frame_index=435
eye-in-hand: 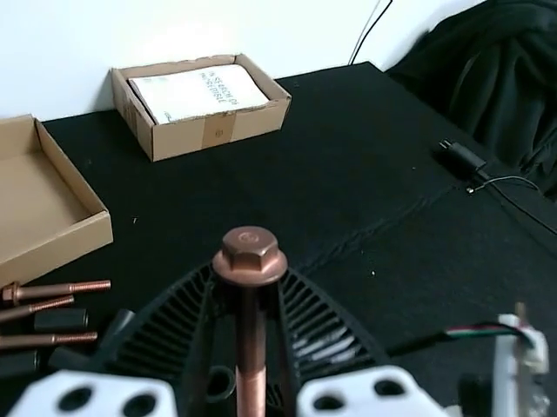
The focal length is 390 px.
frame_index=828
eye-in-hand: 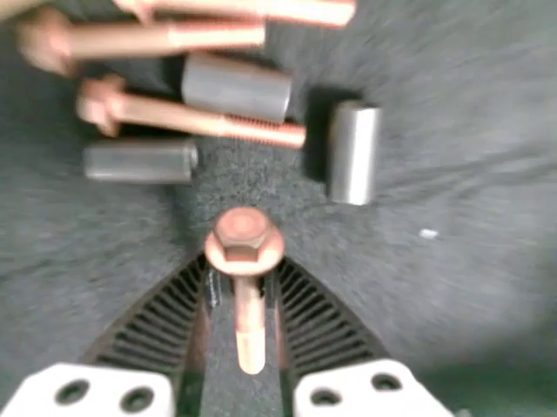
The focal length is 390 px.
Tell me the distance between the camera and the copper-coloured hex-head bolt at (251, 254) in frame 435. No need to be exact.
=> 11 cm
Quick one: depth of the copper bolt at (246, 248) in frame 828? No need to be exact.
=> 11 cm
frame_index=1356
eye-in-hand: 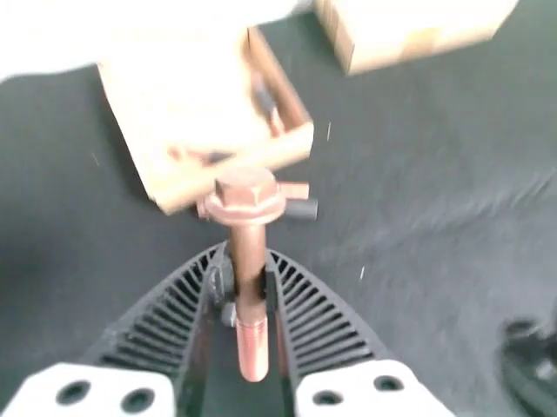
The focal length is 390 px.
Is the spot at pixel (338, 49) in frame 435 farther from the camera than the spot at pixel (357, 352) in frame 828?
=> yes
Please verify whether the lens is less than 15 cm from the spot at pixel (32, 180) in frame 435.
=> no
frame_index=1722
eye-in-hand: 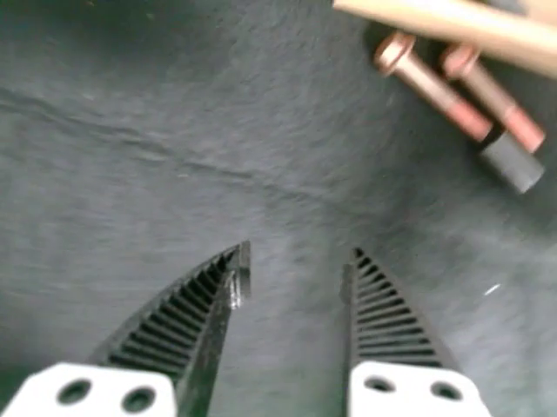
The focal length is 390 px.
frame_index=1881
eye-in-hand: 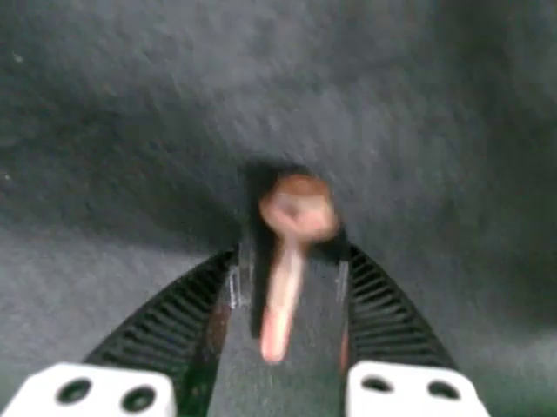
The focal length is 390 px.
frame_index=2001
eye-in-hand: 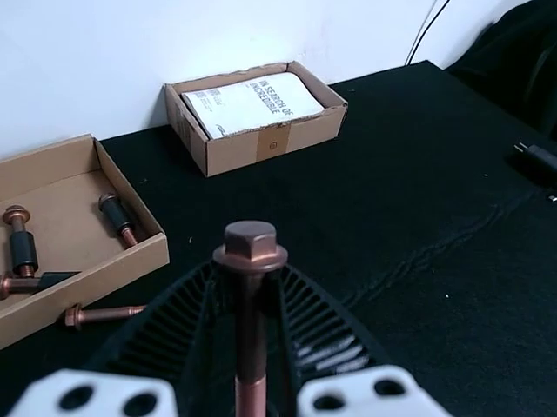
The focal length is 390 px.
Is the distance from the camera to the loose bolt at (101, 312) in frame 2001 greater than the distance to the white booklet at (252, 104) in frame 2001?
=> no
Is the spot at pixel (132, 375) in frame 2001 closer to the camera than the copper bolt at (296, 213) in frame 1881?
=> yes
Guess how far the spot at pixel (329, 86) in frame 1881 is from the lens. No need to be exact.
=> 10 cm
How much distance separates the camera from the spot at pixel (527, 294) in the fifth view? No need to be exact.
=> 14 cm
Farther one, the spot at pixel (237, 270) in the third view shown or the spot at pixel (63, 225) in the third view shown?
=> the spot at pixel (63, 225) in the third view shown
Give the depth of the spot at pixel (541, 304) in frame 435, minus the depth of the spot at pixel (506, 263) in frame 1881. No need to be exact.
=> 29 cm
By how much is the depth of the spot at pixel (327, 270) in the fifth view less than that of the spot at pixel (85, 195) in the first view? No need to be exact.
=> 21 cm
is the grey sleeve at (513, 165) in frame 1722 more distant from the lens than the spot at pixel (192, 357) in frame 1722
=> yes
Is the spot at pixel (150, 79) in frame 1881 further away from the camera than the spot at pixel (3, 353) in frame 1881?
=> no
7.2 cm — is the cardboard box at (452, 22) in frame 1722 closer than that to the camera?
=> no
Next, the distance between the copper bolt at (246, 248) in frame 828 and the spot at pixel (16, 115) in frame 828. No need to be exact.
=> 10 cm
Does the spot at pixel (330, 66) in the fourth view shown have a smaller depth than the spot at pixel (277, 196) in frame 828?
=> no
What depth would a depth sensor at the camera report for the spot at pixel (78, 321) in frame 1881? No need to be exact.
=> 14 cm
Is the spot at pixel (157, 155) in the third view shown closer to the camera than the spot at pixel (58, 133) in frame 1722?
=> no
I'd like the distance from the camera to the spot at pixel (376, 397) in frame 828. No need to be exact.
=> 7 cm
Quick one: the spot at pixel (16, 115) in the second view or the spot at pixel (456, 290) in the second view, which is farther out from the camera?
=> the spot at pixel (456, 290) in the second view
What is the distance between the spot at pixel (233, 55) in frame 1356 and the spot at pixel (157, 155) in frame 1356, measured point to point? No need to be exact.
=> 13 cm
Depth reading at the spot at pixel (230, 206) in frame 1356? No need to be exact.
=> 11 cm
